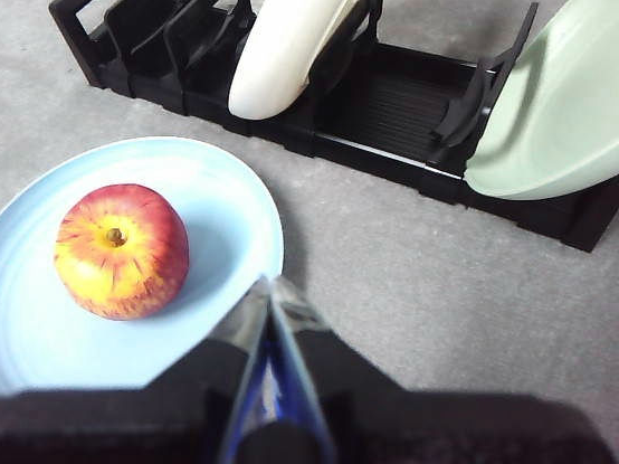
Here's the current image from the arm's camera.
Prompt: How much is the distance from the blue plate near (21, 335) to the apple near (121, 259), in centimetres? No need to be exact. Write numbers in words.
Response: ten centimetres

Prompt: How wide is the apple where the fingers would close on it, in centimetres? No need to be exact. Write numbers in words.
Response: seven centimetres

Prompt: Could you estimate how far the apple is from the camera, in centimetres? No need to be exact. Write numbers in words.
Response: twenty-five centimetres

